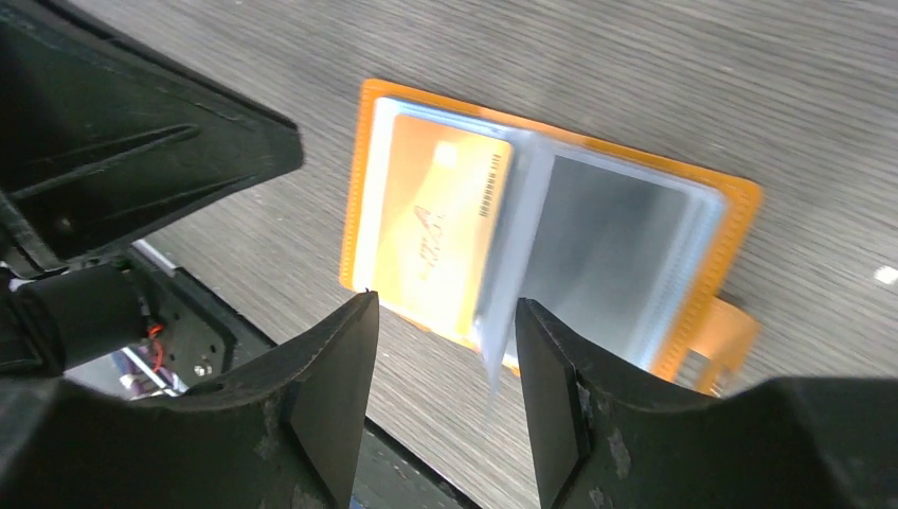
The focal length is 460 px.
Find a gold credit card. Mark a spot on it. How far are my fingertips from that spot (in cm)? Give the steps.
Where the fingertips would meet: pixel (442, 308), depth ≈ 14.9 cm
Gold credit card: pixel (447, 170), depth ≈ 18.6 cm
Forward = object depth - fingertip depth = 18.6 - 14.9 = 3.7 cm
Right of the fingertips ≈ 0.1 cm
Down from the fingertips ≈ -5.2 cm
Distance = sqrt(forward^2 + right^2 + down^2) = sqrt(3.7^2 + 0.1^2 + (-5.2)^2) = 6.4 cm
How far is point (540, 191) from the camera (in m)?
0.171
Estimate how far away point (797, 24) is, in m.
0.131
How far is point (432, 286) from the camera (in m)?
0.205
